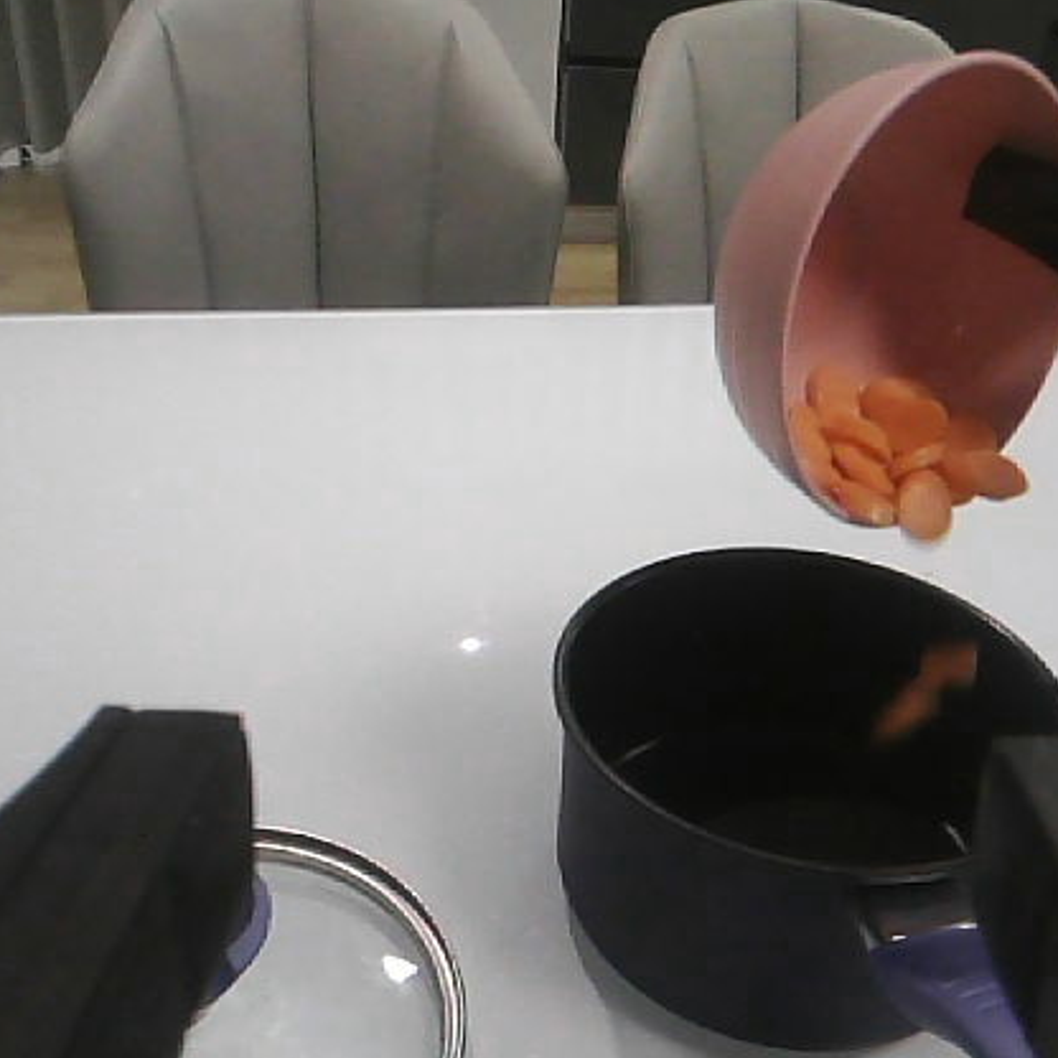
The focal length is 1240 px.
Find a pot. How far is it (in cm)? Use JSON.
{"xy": [764, 863], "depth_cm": 34.6}
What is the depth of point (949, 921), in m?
0.344
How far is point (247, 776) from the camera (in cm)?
10.3
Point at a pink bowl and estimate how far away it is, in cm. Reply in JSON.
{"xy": [855, 265], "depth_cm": 40.0}
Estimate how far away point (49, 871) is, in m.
0.083
